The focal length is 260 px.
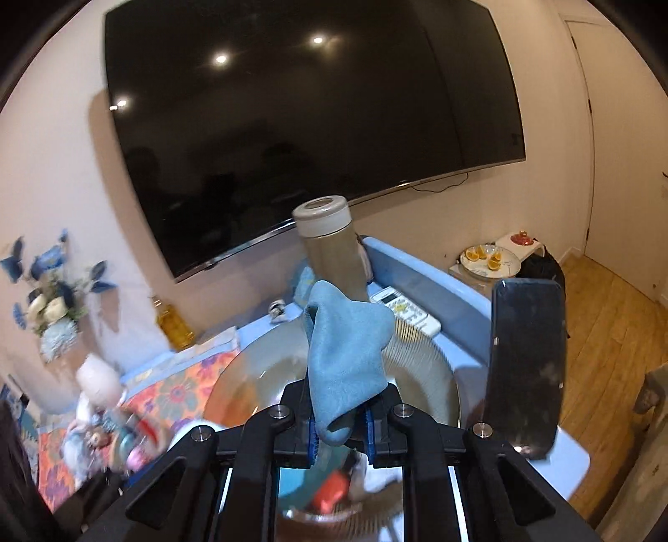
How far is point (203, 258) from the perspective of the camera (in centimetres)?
35.0

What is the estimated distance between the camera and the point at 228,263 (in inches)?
18.39

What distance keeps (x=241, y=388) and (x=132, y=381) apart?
0.346m

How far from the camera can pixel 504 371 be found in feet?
0.584

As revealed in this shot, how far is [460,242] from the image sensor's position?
727mm

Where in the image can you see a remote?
[407, 313]

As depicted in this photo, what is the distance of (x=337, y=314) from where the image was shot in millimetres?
98

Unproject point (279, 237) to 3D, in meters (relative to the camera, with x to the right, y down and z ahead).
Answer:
(-0.114, -0.114, 0.491)

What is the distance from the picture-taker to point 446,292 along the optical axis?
0.318 meters

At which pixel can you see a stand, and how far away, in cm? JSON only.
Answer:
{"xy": [526, 367], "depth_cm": 17.1}

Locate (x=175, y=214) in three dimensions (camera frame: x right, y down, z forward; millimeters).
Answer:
(-232, -116, 303)

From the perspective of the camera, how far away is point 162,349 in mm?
471

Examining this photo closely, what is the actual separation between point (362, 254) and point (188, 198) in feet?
1.026

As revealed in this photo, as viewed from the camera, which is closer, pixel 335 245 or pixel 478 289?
pixel 335 245

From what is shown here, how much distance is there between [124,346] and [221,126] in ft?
1.609

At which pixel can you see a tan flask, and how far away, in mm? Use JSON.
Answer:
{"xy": [329, 254], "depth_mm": 321}

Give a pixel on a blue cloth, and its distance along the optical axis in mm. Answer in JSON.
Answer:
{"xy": [346, 355], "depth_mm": 86}

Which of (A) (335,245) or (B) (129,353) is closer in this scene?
(A) (335,245)

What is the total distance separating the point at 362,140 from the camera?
0.372m

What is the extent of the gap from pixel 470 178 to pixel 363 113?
1.481 ft
